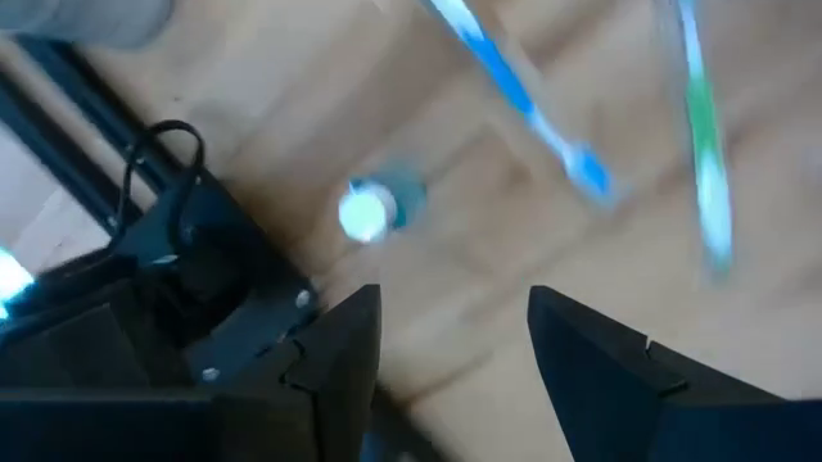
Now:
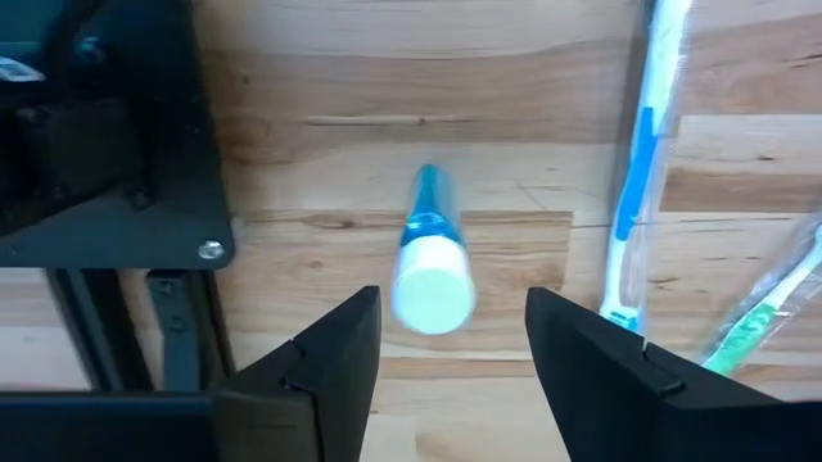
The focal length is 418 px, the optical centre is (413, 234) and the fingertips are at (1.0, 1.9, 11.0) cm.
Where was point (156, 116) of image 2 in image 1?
[235, 245]
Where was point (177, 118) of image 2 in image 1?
[245, 239]
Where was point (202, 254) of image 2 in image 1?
[298, 304]
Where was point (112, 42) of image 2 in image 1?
[199, 223]
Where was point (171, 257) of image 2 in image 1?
[288, 316]
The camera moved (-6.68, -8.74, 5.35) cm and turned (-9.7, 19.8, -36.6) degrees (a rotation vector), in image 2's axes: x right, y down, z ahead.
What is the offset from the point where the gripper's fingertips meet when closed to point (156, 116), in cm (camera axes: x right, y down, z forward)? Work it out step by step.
In image 1: (235, 245)
Lens distortion: small
With the camera's turn undone = (235, 245) rotated by (9.7, -19.8, 36.6) degrees = (91, -22)
Shift in y = -22 − 116 = -138 px
Pixels from centre = -22 − 234 = -256 px
Depth = (focal length × move down − pixels from centre × move ahead) / shift = (418 × (-8.74) − (-256) × 5.35) / (-138) = (-3653.32 − (-1369.6)) / (-138) = -2283.72 / (-138) = 16.5 cm
Right of the camera ≈ -10.3 cm
Down from the camera ≈ -4.8 cm
Offset = (right, down, depth) − fingertips = (-10.3, -4.8, 16.5) − (1.0, 1.9, 11.0) = (-11.3, -6.7, 5.5) cm
Between the fingers? no
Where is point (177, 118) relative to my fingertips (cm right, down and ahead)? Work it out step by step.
In image 1: (245, 239)
Lens distortion: small
With the camera's turn undone = (245, 239) rotated by (9.7, -19.8, 36.6) degrees = (108, -18)
Shift in y = -18 − 118 = -136 px
Pixels from centre = -18 − 234 = -252 px
Depth = (focal length × move down − pixels from centre × move ahead) / shift = (418 × (-8.74) − (-252) × 5.35) / (-136) = (-3653.32 − (-1348.2)) / (-136) = -2305.12 / (-136) = 16.9 cm
Right of the camera ≈ -9.7 cm
Down from the camera ≈ -4.8 cm
Offset = (right, down, depth) − fingertips = (-9.7, -4.8, 16.9) − (1.0, 1.9, 11.0) = (-10.7, -6.7, 5.9) cm
Between the fingers? no
